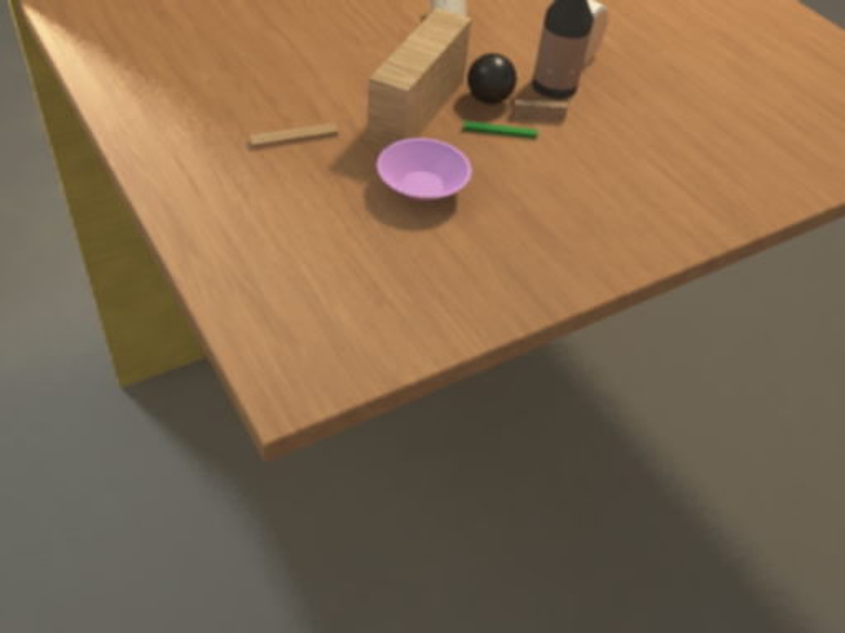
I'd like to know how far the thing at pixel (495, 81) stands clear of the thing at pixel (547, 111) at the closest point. 8 mm
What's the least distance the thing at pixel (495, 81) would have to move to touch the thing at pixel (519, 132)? 36 mm
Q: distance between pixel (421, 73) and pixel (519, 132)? 157 mm
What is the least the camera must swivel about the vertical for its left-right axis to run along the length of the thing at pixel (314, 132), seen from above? 21 deg
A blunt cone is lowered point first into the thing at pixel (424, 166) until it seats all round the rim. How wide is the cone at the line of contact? 101 mm
